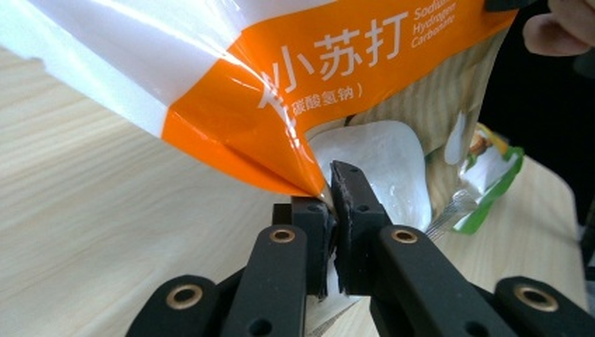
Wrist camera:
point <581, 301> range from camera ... 21.5 centimeters
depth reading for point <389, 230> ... 7.4 centimeters
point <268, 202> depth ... 19.0 centimeters
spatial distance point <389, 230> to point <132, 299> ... 12.1 centimeters
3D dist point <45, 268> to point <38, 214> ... 3.0 centimeters
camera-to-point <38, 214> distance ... 14.5 centimeters
